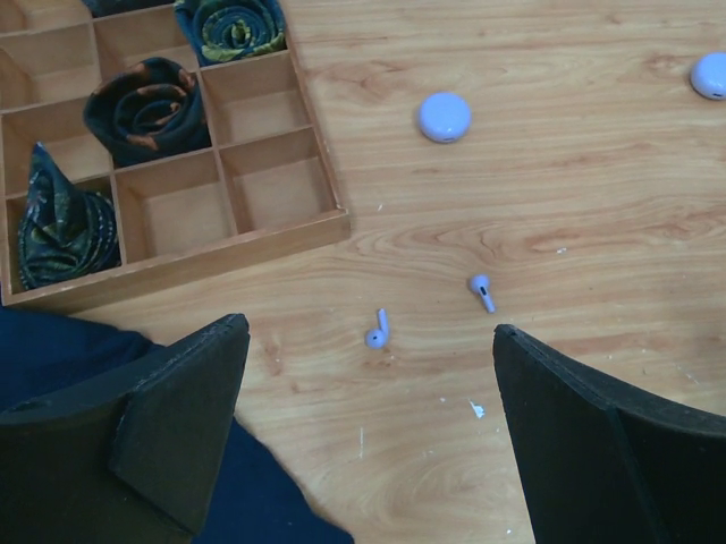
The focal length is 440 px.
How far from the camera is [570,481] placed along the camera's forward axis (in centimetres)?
9.0

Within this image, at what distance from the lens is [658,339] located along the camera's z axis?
0.37 meters

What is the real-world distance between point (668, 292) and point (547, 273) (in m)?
0.11

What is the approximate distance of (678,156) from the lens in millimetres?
425

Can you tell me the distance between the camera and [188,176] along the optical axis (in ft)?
1.25

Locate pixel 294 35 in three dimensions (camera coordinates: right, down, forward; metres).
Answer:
(-0.080, -0.254, 0.465)

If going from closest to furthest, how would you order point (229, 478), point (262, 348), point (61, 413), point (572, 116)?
point (61, 413)
point (229, 478)
point (262, 348)
point (572, 116)

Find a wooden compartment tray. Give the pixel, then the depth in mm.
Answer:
(284, 232), 342 mm

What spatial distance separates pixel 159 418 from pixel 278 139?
0.32 metres

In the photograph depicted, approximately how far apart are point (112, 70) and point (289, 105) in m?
0.17

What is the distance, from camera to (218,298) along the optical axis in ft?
1.22

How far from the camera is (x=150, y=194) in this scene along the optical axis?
0.39 meters

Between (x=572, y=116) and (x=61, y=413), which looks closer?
(x=61, y=413)

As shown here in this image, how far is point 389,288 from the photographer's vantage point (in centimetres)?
37.6

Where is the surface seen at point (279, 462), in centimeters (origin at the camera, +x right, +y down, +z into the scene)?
(-6.8, 14.0, 33.1)

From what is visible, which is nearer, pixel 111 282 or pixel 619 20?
pixel 111 282

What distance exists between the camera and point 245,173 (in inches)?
15.86

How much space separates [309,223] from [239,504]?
0.690 ft
